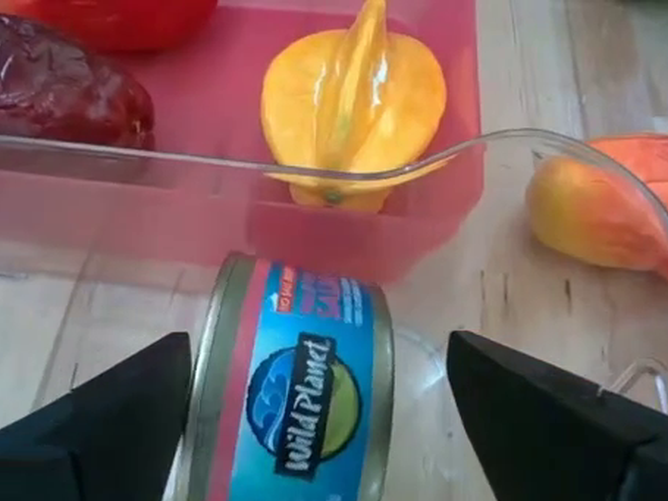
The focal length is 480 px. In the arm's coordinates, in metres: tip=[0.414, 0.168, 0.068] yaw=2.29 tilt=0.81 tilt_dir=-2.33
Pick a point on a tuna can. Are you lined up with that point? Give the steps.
Tuna can: at (301, 390)
Where the gripper would land, going straight down: (325, 352)
Gap right in the picture ≈ -0.005 m
Gap up in the picture ≈ -0.010 m
Picture right, in the arm's axes = (cos(yaw), sin(yaw)) = (cos(2.29), sin(2.29)) = (-0.659, 0.752)
Picture up, in the arm's axes = (-sin(yaw), cos(yaw)) = (-0.752, -0.659)
Move = gap right × picture right + gap up × picture up = -0.005 × (-0.659, 0.752) + (-0.010) × (-0.752, -0.659) = (0.011, 0.003) m
Goal = tip + move = (0.414, 0.168) + (0.011, 0.003) = (0.425, 0.171) m
Length of the move = √(0.011² + 0.003²) = 0.011 m
Lined up (within 0.02 m)? 0.011 < 0.02, so yes
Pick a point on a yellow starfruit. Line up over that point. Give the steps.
Yellow starfruit: at (353, 96)
Where the gripper would land, going straight down: (325, 352)
Gap right in the picture ≈ 0.013 m
Gap up in the picture ≈ 0.096 m
Picture right, in the arm's axes = (cos(yaw), sin(yaw)) = (cos(2.29), sin(2.29)) = (-0.659, 0.752)
Picture up, in the arm's axes = (-sin(yaw), cos(yaw)) = (-0.752, -0.659)
Move = gap right × picture right + gap up × picture up = 0.013 × (-0.659, 0.752) + 0.096 × (-0.752, -0.659) = (-0.081, -0.053) m
Goal = tip + move = (0.414, 0.168) + (-0.081, -0.053) = (0.333, 0.115) m
Length of the move = √((-0.081)² + (-0.053)²) = 0.097 m
Lined up to begin with (within 0.02 m)? 0.097 ≥ 0.02, so no
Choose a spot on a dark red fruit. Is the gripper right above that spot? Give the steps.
Dark red fruit: at (22, 96)
Where the gripper would land, going straight down: (325, 352)
Gap right in the picture ≈ -0.100 m
Gap up in the picture ≈ 0.094 m
Picture right, in the arm's axes = (cos(yaw), sin(yaw)) = (cos(2.29), sin(2.29)) = (-0.659, 0.752)
Picture up, in the arm's axes = (-sin(yaw), cos(yaw)) = (-0.752, -0.659)
Move = gap right × picture right + gap up × picture up = -0.100 × (-0.659, 0.752) + 0.094 × (-0.752, -0.659) = (-0.005, -0.137) m
Goal = tip + move = (0.414, 0.168) + (-0.005, -0.137) = (0.409, 0.031) m
Length of the move = √((-0.005)² + (-0.137)²) = 0.137 m
Lined up (within 0.02 m)? 0.137 ≥ 0.02, so no
